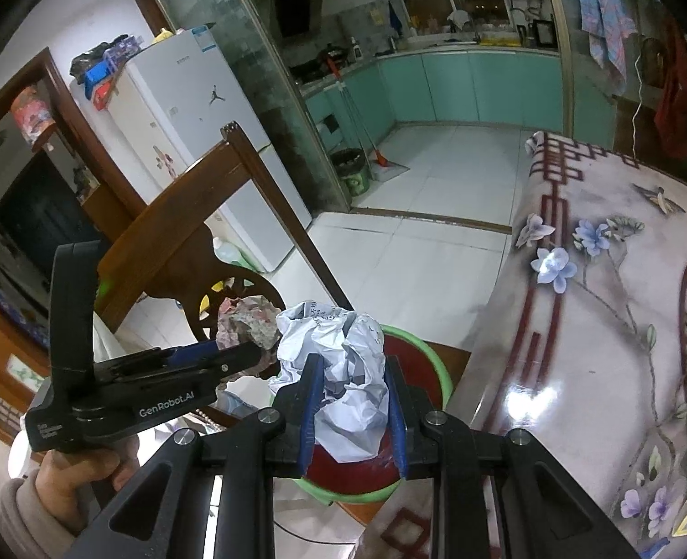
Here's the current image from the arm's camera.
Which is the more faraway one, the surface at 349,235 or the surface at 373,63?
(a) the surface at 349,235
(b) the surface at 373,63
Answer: (b)
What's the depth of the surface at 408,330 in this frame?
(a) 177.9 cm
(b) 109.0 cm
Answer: (b)
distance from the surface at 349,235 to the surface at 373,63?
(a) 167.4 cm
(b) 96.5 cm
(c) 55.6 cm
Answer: (a)
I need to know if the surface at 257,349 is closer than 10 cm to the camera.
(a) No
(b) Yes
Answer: (a)
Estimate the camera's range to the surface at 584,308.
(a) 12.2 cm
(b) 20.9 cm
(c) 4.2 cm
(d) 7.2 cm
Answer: (b)
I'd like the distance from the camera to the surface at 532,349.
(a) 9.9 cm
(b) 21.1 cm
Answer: (b)
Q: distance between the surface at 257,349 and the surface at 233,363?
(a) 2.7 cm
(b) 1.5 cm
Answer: (a)
